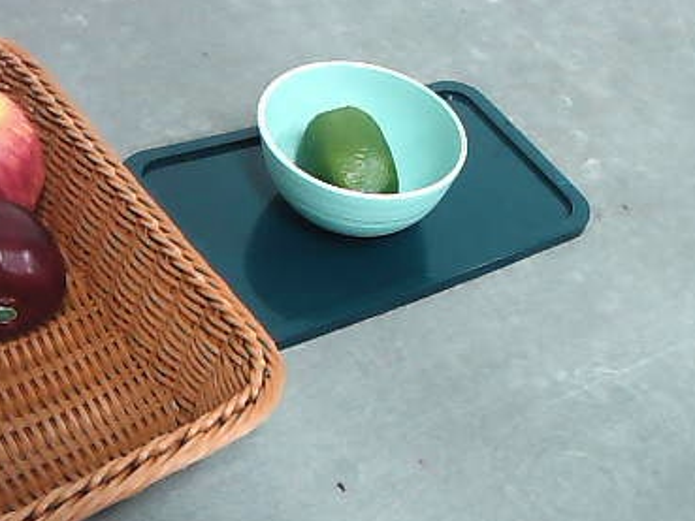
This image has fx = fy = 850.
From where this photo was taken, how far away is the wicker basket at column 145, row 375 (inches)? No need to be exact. 16 inches
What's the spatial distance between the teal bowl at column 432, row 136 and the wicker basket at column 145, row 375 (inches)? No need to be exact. 9 inches
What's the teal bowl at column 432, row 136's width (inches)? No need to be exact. 5 inches
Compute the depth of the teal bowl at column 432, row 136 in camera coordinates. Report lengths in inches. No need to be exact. 20 inches
